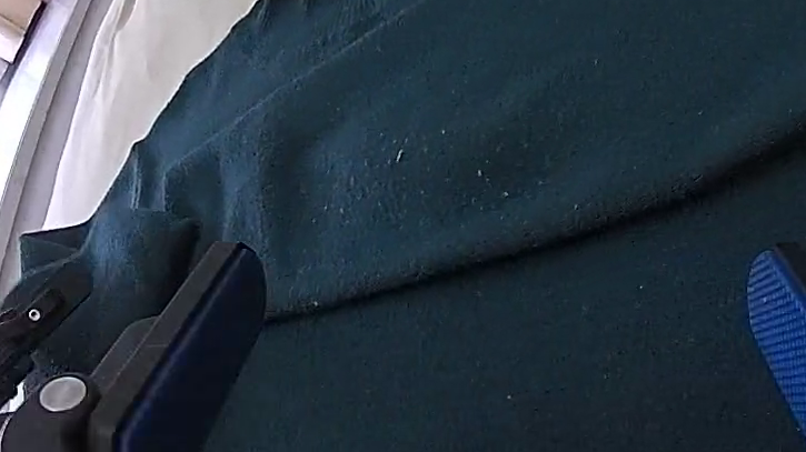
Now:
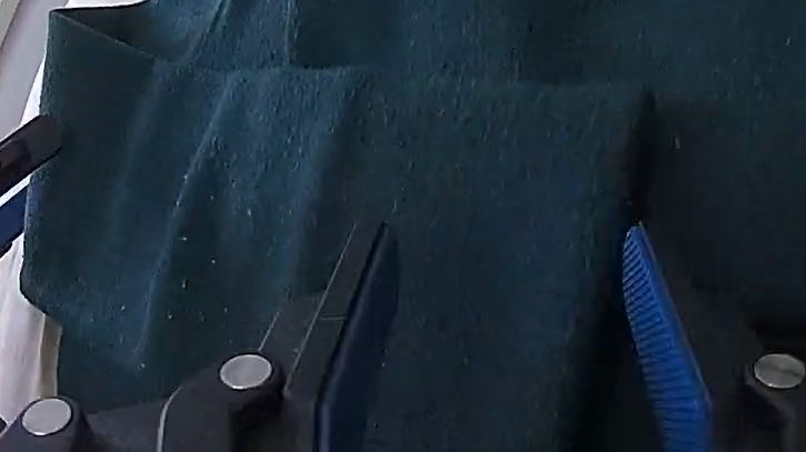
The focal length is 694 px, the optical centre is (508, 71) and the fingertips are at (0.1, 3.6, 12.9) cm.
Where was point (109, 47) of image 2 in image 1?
[68, 254]
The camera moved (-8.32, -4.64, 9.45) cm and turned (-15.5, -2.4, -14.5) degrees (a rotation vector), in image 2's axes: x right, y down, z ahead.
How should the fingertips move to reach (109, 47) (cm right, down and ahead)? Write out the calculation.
In image 1: (68, 254)
Lens distortion: too large to triangulate
Depth by eye ≈ 27.0 cm
Right of the camera ≈ -17.7 cm
Down from the camera ≈ -1.1 cm
Offset = (right, down, depth) - fingertips = (-17.7, -1.1, 27.0) - (0.1, 3.6, 12.9) = (-17.8, -4.7, 14.1) cm
Between the fingers? no
